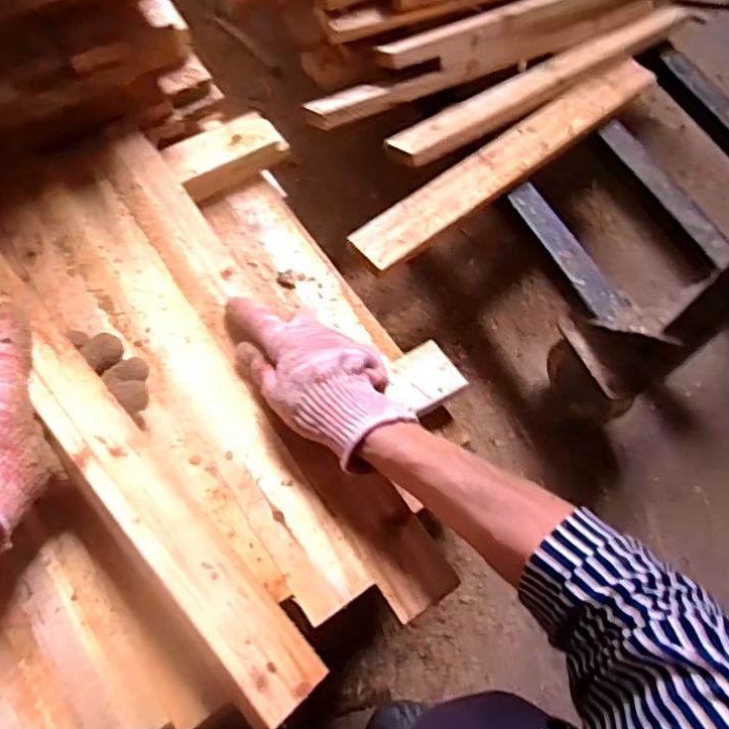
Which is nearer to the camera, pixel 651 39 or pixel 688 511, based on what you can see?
pixel 688 511

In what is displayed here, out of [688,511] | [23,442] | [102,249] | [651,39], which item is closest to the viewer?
[23,442]

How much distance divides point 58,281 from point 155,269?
0.083 m

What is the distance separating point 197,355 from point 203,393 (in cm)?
3.5

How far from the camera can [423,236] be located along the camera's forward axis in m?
0.641

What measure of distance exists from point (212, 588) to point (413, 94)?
61.1cm

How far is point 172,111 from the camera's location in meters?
0.643

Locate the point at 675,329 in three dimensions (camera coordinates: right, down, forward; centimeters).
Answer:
(28.2, -3.2, 55.4)

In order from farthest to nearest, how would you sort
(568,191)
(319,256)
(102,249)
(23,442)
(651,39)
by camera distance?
(568,191)
(651,39)
(319,256)
(102,249)
(23,442)

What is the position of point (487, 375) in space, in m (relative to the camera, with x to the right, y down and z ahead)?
(0.162, 0.015, 0.804)

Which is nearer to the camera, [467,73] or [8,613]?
[8,613]

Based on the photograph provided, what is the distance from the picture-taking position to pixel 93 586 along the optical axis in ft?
1.374

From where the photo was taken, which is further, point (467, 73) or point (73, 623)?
point (467, 73)

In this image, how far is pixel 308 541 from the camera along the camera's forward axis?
43.9 cm

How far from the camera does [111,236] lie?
1.806 ft

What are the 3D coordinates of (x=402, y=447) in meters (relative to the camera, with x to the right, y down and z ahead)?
(0.025, 0.054, 0.401)

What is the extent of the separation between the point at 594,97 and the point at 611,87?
2.9 centimetres

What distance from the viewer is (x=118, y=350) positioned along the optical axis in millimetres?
481

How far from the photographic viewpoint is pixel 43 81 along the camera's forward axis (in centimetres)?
55.5

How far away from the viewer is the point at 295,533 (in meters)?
0.440

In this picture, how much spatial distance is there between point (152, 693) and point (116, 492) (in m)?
0.131

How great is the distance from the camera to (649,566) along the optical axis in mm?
336

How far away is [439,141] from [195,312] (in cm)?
35.2
